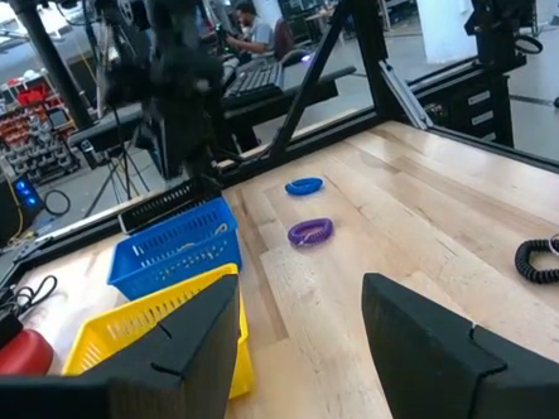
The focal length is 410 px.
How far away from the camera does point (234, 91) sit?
1058 millimetres

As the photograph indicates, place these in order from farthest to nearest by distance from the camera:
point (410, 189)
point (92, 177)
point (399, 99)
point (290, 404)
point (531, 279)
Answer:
point (92, 177)
point (399, 99)
point (410, 189)
point (531, 279)
point (290, 404)

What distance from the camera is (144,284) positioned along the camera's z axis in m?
0.437

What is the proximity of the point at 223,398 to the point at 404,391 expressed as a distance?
37 mm

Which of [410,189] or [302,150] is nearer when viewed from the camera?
[410,189]

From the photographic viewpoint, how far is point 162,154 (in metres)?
0.468

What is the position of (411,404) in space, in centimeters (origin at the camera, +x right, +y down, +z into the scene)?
(2.6, 3.8, 7.9)

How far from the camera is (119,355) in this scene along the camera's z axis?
0.205 feet

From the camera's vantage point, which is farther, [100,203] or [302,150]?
[100,203]

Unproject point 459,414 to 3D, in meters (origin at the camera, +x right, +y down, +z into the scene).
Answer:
(0.028, 0.032, 0.064)

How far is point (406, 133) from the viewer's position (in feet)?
2.233

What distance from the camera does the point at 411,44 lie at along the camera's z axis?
185.53 inches

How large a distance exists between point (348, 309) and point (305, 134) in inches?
19.95

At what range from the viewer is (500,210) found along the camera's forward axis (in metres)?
0.407

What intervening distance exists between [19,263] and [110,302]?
32.3 centimetres

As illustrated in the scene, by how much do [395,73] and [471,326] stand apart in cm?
71.4

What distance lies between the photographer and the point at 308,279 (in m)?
0.413

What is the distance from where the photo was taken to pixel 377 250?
0.417 m

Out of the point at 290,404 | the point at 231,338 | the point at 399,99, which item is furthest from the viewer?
the point at 399,99

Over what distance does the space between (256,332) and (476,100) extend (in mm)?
650

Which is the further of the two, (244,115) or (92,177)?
(92,177)

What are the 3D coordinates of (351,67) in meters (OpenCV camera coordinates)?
(0.176, -0.349, 1.016)

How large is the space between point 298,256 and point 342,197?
13.2 centimetres
